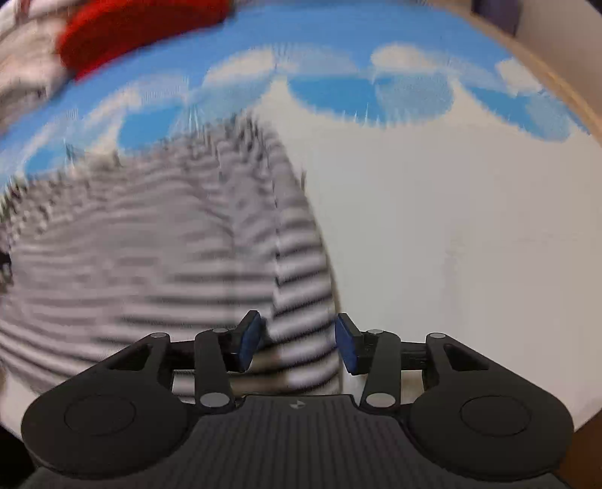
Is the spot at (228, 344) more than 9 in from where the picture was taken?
Nope
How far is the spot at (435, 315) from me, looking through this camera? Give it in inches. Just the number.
7.3
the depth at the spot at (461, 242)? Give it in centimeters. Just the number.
21.3
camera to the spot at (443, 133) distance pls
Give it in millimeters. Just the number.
284
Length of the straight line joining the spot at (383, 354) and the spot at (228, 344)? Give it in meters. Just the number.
0.054
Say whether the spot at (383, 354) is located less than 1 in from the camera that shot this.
Nope
